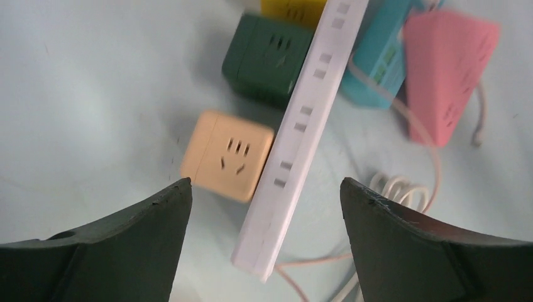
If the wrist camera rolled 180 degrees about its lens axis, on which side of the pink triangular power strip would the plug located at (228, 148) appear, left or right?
Right.

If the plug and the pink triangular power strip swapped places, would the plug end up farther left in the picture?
No.

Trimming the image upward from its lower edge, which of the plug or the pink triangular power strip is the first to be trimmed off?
The plug.

